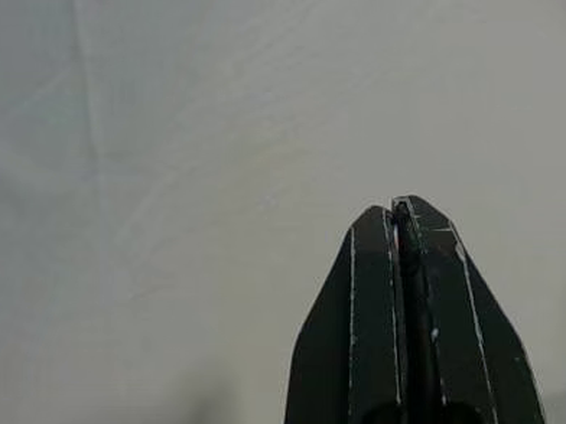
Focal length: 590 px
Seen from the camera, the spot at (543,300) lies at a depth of 33.5 centimeters.
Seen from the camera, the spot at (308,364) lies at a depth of 7.4 centimeters.
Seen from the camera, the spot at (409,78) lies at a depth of 43.1 centimeters.
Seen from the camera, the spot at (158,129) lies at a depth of 48.0 centimeters.
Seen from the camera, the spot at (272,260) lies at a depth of 39.8 centimeters.
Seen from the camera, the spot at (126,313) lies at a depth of 41.4 centimeters.
